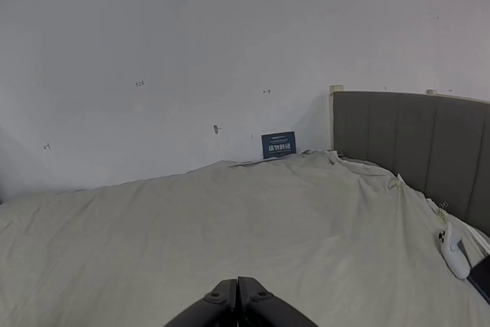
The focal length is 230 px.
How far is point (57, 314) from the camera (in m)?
0.32
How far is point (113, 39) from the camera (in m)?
0.91
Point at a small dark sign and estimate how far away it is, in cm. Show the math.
Pixel: (281, 144)
Opposite edges: (263, 146), (295, 143)
Apparent size = sqrt((295 - 263)^2 + (146 - 143)^2) = 32 px
Actual size: about 17.2 cm
Depth = focal length * actual size / apparent size = 230 * 17.2 / 32 = 123.6 cm
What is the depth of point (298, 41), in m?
1.03
